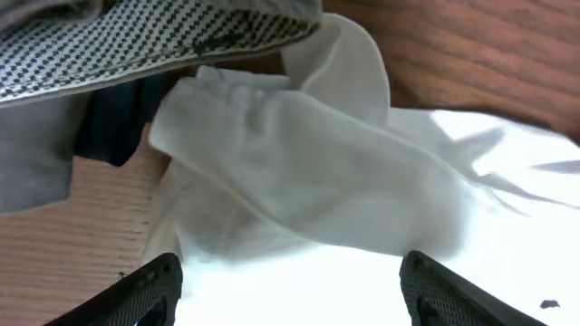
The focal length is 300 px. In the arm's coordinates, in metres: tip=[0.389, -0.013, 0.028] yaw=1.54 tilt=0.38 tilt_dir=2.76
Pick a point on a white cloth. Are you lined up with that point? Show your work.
White cloth: pixel (319, 166)
Going straight down, the gripper lands at: (280, 236)
Offset right in the picture ≈ 0.016 m
Offset up in the picture ≈ 0.029 m
Picture right, in the arm's axes = (cos(yaw), sin(yaw)) = (cos(1.54), sin(1.54)) = (0.031, 1.000)
Picture up, in the arm's axes = (-sin(yaw), cos(yaw)) = (-1.000, 0.031)
Move = offset right · picture right + offset up · picture up = 0.016 · (0.031, 1.000) + 0.029 · (-1.000, 0.031) = (-0.029, 0.017) m
Goal = tip + move = (0.389, -0.013) + (-0.029, 0.017) = (0.360, 0.004) m
Distance to move = √((-0.029)² + 0.017²) = 0.034 m
Lined up (within 0.02 m)? 0.034 ≥ 0.02, so no
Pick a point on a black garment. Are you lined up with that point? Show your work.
Black garment: pixel (123, 104)
Going straight down, the gripper lands at: (280, 236)
Offset right in the picture ≈ -0.048 m
Offset up in the picture ≈ 0.051 m
Picture right, in the arm's axes = (cos(yaw), sin(yaw)) = (cos(1.54), sin(1.54)) = (0.031, 1.000)
Picture up, in the arm's axes = (-sin(yaw), cos(yaw)) = (-1.000, 0.031)
Move = offset right · picture right + offset up · picture up = -0.048 · (0.031, 1.000) + 0.051 · (-1.000, 0.031) = (-0.052, -0.046) m
Goal = tip + move = (0.389, -0.013) + (-0.052, -0.046) = (0.337, -0.059) m
Distance to move = √((-0.052)² + (-0.046)²) = 0.069 m
Lined up (within 0.02 m)? 0.069 ≥ 0.02, so no
